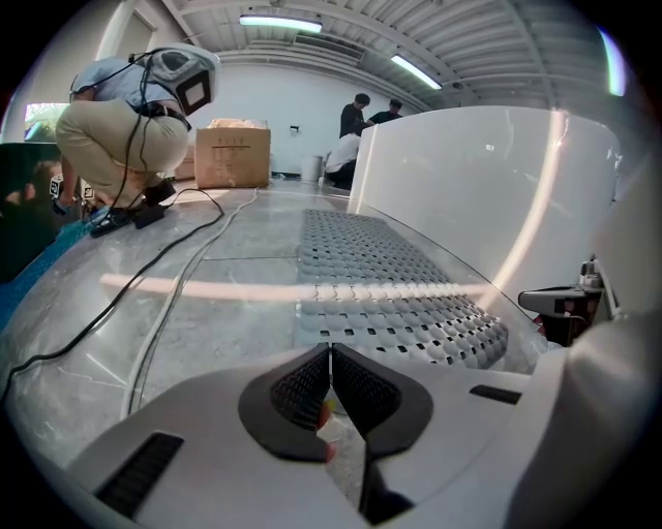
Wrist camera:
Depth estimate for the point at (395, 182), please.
74.9 cm
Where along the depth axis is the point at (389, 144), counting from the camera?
74.5 cm
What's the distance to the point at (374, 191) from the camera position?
93.8 cm
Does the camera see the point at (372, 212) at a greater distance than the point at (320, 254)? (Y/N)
Y
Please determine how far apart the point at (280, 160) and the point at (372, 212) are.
309.9 cm
